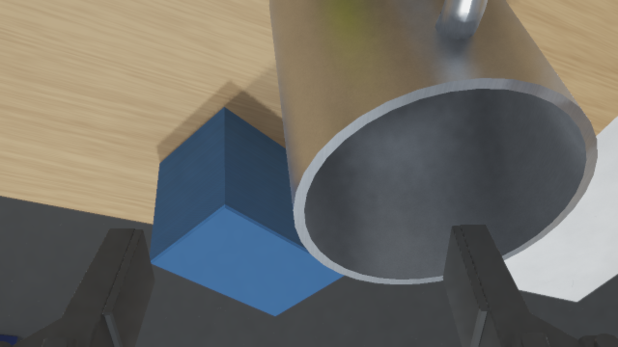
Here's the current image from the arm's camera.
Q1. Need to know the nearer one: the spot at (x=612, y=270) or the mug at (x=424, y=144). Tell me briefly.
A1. I'd say the mug at (x=424, y=144).

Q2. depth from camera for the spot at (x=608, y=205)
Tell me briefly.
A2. I'd estimate 35.7 cm.

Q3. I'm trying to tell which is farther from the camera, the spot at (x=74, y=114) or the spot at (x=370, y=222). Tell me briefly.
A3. The spot at (x=74, y=114) is further.

